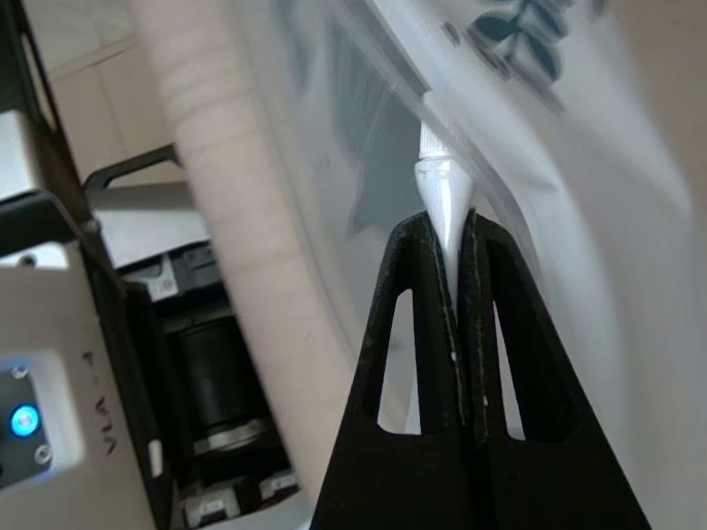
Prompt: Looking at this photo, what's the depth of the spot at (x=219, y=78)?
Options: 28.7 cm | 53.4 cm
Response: 28.7 cm

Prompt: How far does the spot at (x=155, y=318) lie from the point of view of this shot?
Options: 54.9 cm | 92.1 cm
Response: 54.9 cm

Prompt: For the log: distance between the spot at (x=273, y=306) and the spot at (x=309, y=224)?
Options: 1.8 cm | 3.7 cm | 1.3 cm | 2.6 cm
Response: 3.7 cm

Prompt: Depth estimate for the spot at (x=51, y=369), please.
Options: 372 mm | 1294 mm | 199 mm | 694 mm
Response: 372 mm

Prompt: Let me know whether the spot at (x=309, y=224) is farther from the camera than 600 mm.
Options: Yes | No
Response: No

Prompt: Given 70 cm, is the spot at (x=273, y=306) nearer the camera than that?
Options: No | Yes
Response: Yes

